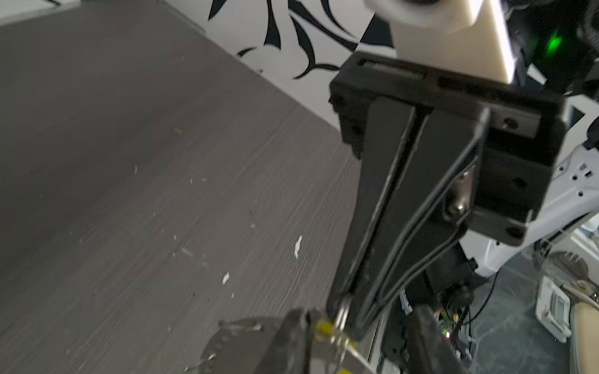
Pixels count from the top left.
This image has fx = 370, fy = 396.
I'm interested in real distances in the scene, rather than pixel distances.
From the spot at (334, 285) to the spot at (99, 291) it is 15.7in.
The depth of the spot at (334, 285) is 5.0in.
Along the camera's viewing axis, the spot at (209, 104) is 26.4in out.
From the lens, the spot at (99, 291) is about 17.8in away.
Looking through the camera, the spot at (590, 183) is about 14.6in away.
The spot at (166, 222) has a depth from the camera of 20.5in.
